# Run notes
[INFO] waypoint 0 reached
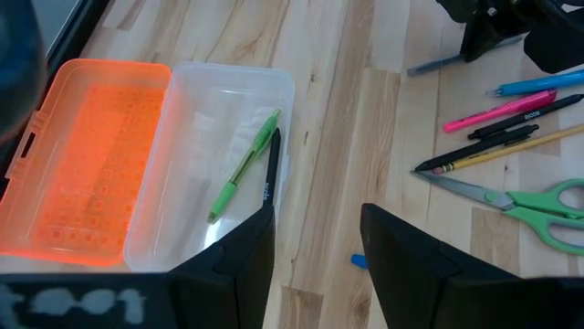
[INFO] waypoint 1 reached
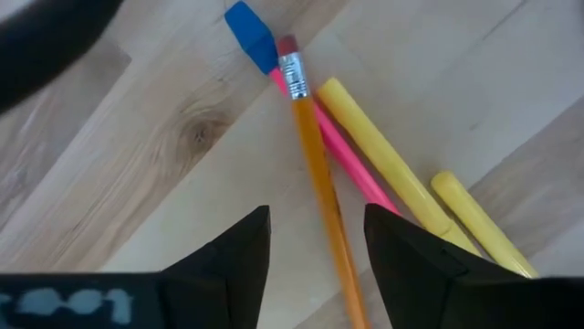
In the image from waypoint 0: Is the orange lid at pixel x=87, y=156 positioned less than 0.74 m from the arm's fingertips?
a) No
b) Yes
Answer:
b)
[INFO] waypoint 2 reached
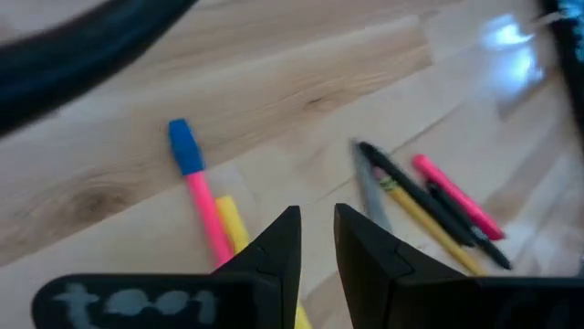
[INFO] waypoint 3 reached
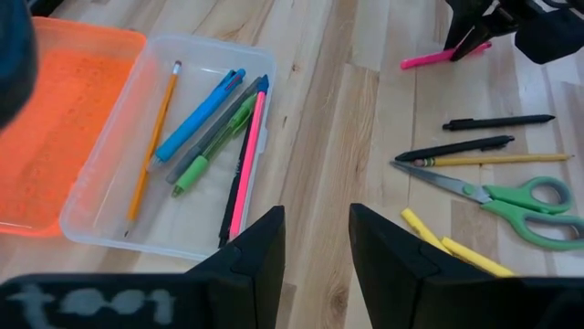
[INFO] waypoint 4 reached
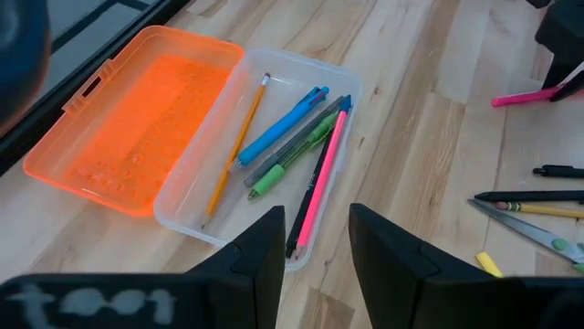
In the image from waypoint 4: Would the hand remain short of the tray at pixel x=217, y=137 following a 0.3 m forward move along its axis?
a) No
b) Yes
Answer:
a)
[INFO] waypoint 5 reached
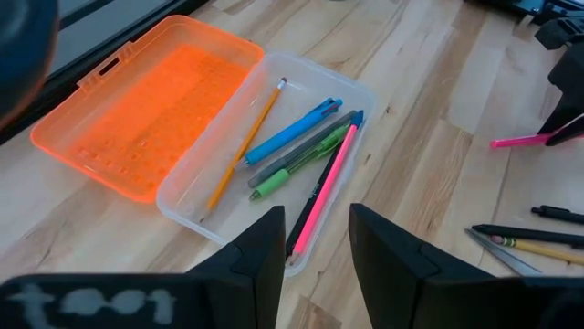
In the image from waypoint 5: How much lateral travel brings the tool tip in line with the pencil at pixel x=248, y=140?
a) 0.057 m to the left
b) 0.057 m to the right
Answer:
a)
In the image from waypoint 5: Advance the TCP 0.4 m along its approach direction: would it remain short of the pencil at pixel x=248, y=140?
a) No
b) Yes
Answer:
a)
